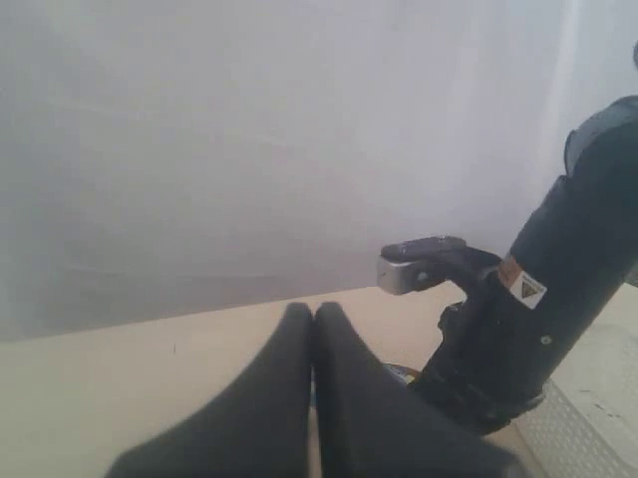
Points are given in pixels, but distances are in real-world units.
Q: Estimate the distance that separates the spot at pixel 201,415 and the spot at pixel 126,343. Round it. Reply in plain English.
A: I'd say 64 centimetres.
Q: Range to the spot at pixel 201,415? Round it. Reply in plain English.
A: Somewhere near 7 centimetres.
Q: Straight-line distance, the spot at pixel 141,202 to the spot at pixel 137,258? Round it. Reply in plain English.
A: About 9 centimetres.
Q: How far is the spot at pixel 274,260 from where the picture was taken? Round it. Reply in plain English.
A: It's 85 centimetres away.
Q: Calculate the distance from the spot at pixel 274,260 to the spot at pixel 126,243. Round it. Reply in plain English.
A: Roughly 24 centimetres.
